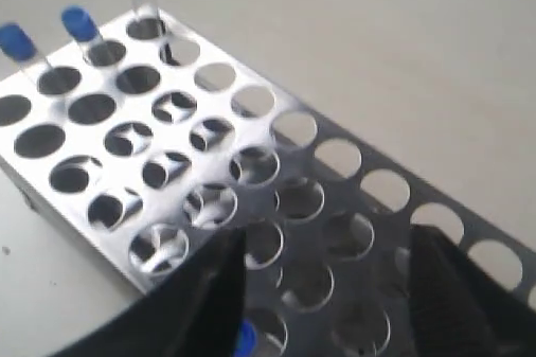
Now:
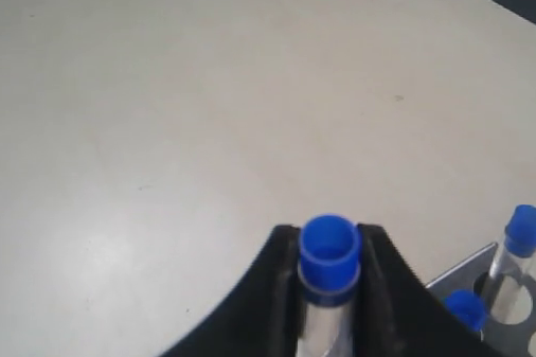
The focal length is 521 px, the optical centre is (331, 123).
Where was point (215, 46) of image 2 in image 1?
out of view
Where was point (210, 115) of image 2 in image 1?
out of view
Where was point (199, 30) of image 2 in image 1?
out of view
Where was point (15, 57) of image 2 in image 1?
out of view
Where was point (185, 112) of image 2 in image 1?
out of view
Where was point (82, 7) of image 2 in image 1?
out of view
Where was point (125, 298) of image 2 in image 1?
out of view
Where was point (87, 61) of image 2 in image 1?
out of view
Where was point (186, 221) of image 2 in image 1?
out of view
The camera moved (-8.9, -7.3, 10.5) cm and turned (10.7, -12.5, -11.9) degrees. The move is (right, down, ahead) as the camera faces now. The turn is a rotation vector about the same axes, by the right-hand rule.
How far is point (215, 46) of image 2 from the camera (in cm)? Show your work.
Same point in image 1: out of view, so can't triangulate
Estimated depth ≈ 46.9 cm
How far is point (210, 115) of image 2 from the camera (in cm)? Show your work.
Same point in image 1: out of view, so can't triangulate
Estimated depth ≈ 39.6 cm
